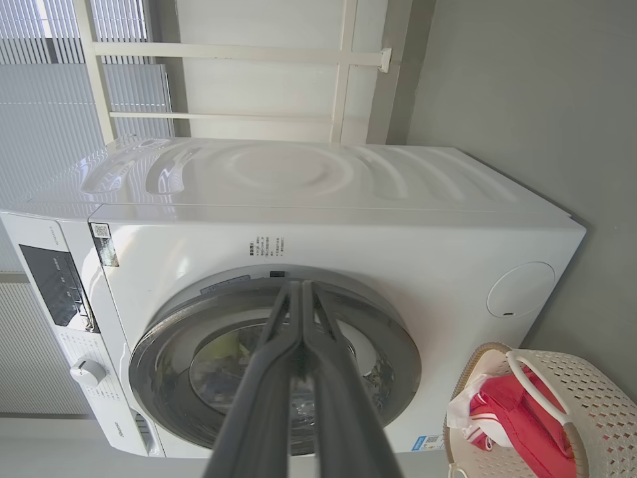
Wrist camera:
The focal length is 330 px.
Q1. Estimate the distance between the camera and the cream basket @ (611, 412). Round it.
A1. Roughly 0.34 meters

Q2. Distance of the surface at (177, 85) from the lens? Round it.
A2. Roughly 1.02 meters

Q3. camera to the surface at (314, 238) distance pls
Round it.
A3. Roughly 0.39 meters

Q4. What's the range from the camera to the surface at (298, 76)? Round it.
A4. Roughly 1.05 meters

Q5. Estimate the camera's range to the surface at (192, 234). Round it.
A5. Roughly 0.37 meters

